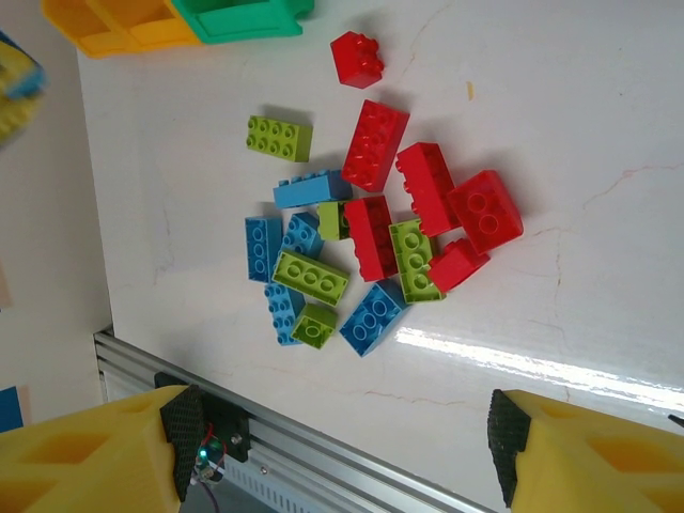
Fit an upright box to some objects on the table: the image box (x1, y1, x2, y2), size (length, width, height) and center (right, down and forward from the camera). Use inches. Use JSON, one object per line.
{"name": "red toy brick", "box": [428, 238, 489, 293], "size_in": [1.3, 1.0, 1.3], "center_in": [3.3, 0.2, 11.7]}
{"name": "red toy brick", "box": [397, 142, 461, 237], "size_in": [2.5, 1.0, 1.2], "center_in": [2.6, -1.9, 11.8]}
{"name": "red toy brick", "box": [330, 31, 385, 89], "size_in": [1.4, 1.0, 1.2], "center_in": [0.6, -5.8, 12.4]}
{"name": "red toy brick", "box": [345, 196, 398, 281], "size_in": [2.5, 0.9, 1.3], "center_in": [1.1, -0.6, 13.2]}

